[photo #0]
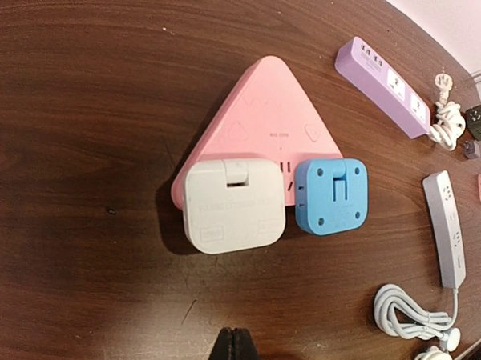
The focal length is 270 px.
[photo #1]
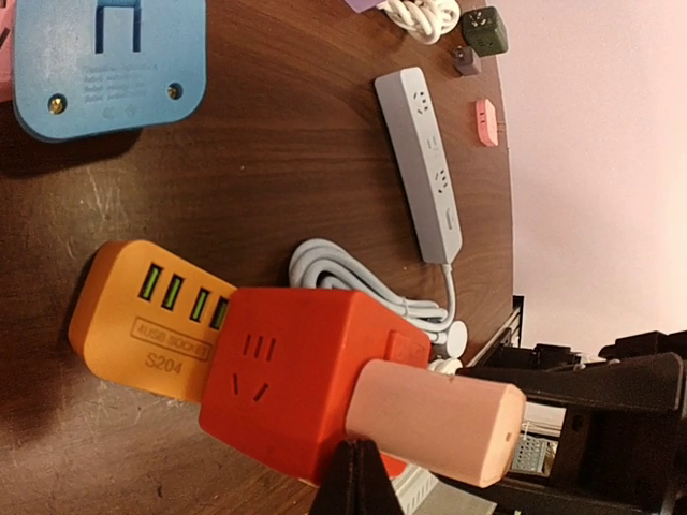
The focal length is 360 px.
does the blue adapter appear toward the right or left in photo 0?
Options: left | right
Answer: right
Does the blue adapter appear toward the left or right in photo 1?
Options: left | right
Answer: left
